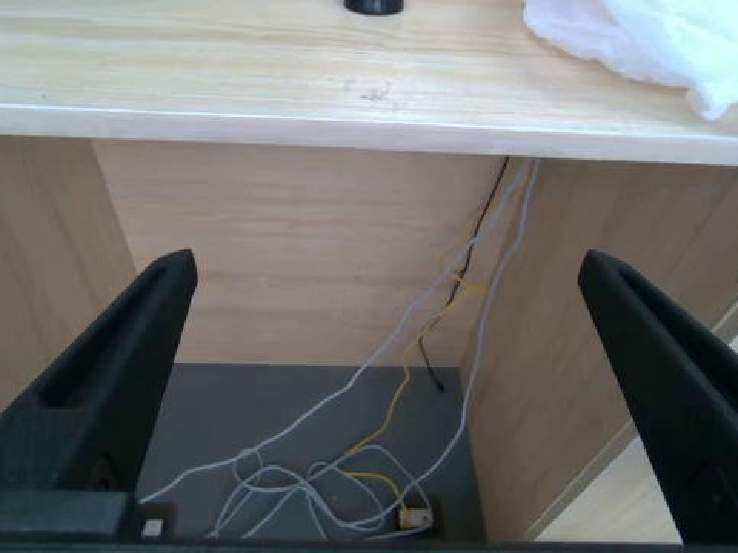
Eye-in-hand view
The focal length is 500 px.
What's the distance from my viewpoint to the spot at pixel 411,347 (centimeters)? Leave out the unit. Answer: 124.8
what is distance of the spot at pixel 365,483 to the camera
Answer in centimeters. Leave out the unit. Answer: 110.0
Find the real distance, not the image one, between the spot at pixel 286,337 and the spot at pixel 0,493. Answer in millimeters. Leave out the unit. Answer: 1161
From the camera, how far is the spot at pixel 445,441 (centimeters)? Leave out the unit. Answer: 117.9
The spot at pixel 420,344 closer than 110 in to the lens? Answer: yes
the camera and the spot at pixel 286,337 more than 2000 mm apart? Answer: no
